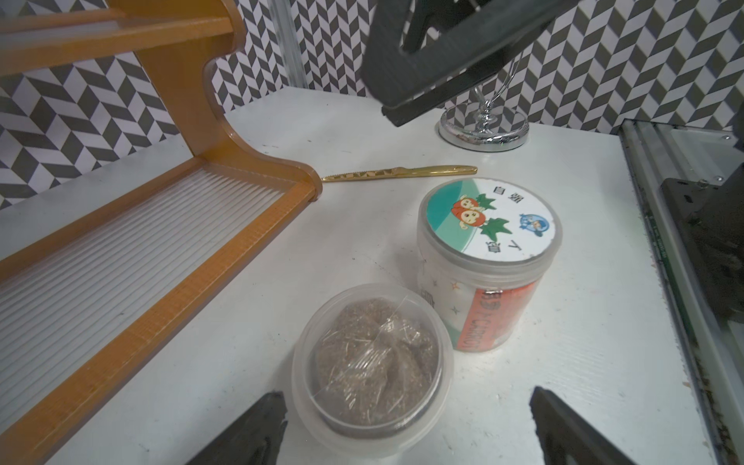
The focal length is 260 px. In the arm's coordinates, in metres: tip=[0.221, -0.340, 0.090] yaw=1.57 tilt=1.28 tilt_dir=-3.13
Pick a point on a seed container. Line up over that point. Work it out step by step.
Seed container: at (372, 364)
Spot straight below the gripper: (392, 413)
Error right in the image ≈ -0.009 m
Error up in the image ≈ 0.018 m
Image right, in the arm's axes = (cos(yaw), sin(yaw)) = (cos(1.57), sin(1.57)) = (0.001, 1.000)
Image up, in the arm's axes = (-sin(yaw), cos(yaw)) = (-1.000, 0.001)
Move = error right · image right + error up · image up = -0.009 · (0.001, 1.000) + 0.018 · (-1.000, 0.001) = (-0.018, -0.009) m
Goal = tip + move = (0.221, -0.340) + (-0.018, -0.009) = (0.203, -0.349) m
Distance to move = √((-0.018)² + (-0.009)²) = 0.02012 m
Lined up already (within 0.02 m)? 0.02012 ≥ 0.02, so no
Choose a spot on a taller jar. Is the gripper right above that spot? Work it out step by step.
Taller jar: at (487, 258)
Spot straight below the gripper: (392, 413)
Error right in the image ≈ 0.052 m
Error up in the image ≈ 0.061 m
Image right, in the arm's axes = (cos(yaw), sin(yaw)) = (cos(1.57), sin(1.57)) = (0.001, 1.000)
Image up, in the arm's axes = (-sin(yaw), cos(yaw)) = (-1.000, 0.001)
Move = error right · image right + error up · image up = 0.052 · (0.001, 1.000) + 0.061 · (-1.000, 0.001) = (-0.061, 0.052) m
Goal = tip + move = (0.221, -0.340) + (-0.061, 0.052) = (0.160, -0.288) m
Distance to move = √((-0.061)² + 0.052²) = 0.080 m
Lined up (within 0.02 m)? 0.080 ≥ 0.02, so no
